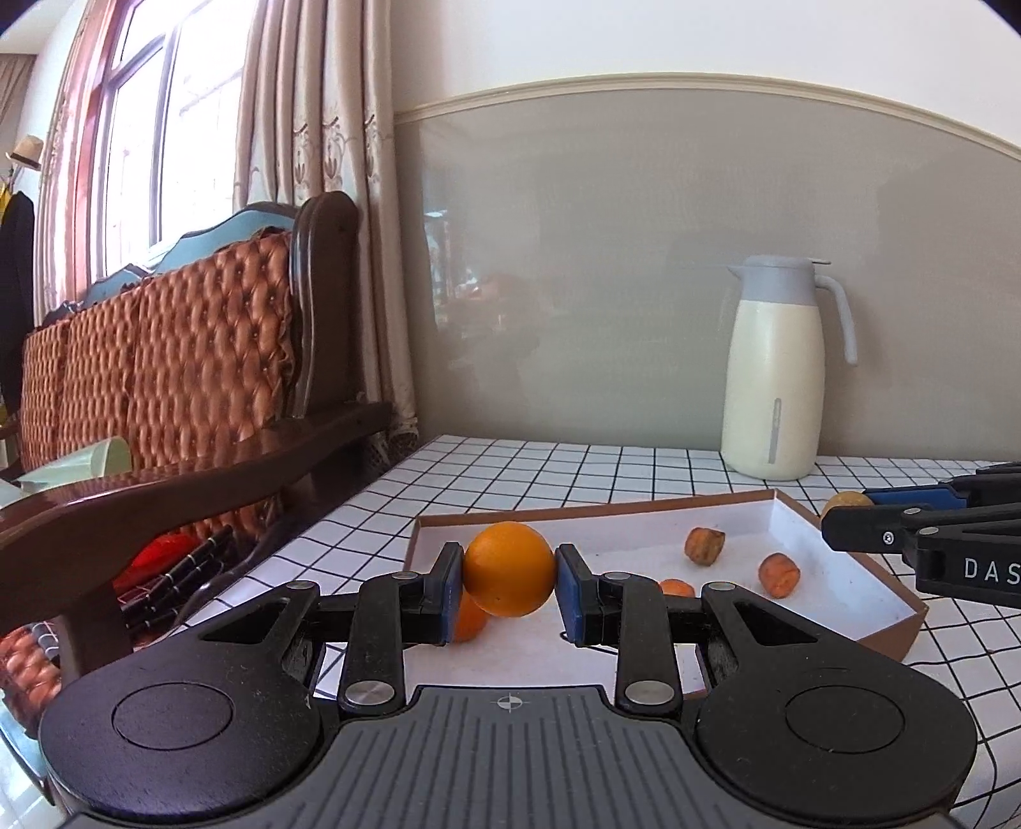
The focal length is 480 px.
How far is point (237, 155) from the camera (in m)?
0.67
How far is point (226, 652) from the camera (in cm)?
6.4
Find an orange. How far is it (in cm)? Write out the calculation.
Location: (508, 574)
Edge pixels: (480, 532), (538, 607)
Span in the image = sqrt((538 - 480)^2 + (607 - 532)^2) = 95 px
Actual span ≈ 2.9 cm
Depth = focal length * actual span / span in the image = 480 * 2.9 / 95 = 14.7 cm
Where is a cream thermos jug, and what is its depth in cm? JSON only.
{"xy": [778, 358], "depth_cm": 48.9}
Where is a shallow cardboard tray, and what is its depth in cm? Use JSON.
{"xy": [845, 591], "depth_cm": 28.9}
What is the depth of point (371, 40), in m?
0.57
